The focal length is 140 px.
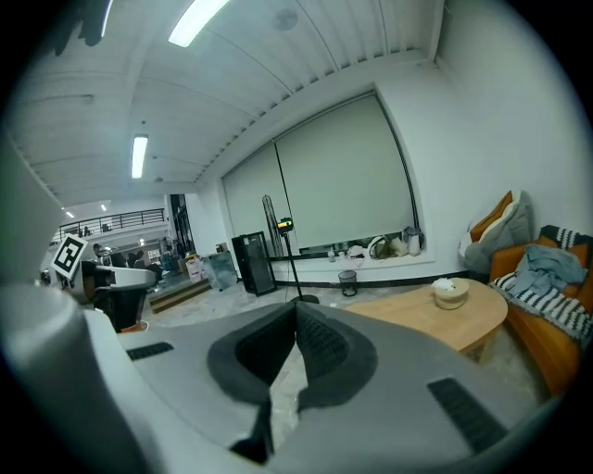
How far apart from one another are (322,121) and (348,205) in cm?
124.9

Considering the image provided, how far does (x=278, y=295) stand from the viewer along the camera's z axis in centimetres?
201.3

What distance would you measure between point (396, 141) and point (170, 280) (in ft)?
19.143

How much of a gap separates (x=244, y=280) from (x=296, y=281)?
1173 mm

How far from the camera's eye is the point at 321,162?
69.50 inches

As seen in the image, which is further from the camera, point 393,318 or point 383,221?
point 383,221

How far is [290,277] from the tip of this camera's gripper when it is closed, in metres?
2.200

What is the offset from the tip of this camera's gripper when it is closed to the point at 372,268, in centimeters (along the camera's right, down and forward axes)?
(91.3, 33.2, 141.9)

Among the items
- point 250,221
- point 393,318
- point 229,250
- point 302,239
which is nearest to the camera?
point 393,318

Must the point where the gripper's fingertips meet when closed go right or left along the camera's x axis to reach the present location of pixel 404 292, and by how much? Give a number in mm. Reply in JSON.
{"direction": "right", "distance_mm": 1192}

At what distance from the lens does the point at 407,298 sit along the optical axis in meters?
0.642

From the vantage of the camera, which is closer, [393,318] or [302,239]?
[393,318]

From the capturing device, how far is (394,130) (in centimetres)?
122.0

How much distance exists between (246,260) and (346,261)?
1442 mm

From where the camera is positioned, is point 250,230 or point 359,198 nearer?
point 359,198

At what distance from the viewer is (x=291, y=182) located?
205.7 centimetres

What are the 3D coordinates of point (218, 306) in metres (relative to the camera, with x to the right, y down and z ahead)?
(-1.260, 1.129, 1.936)

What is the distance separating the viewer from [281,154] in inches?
80.23

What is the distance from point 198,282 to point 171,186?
2482 millimetres

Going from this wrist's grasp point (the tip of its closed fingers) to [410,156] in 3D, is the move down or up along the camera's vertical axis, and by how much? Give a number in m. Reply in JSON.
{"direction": "up", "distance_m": 0.875}

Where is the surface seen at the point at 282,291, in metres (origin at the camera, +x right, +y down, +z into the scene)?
(-0.234, 0.873, 2.145)

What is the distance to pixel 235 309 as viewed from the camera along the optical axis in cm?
179.9

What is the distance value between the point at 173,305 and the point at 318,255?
3012mm

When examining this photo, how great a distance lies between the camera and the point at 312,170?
1854mm

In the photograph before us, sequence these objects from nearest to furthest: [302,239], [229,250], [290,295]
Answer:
[290,295] → [302,239] → [229,250]

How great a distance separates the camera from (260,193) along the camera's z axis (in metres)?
2.394

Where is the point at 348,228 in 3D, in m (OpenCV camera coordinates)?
(0.690, -0.113, 1.789)
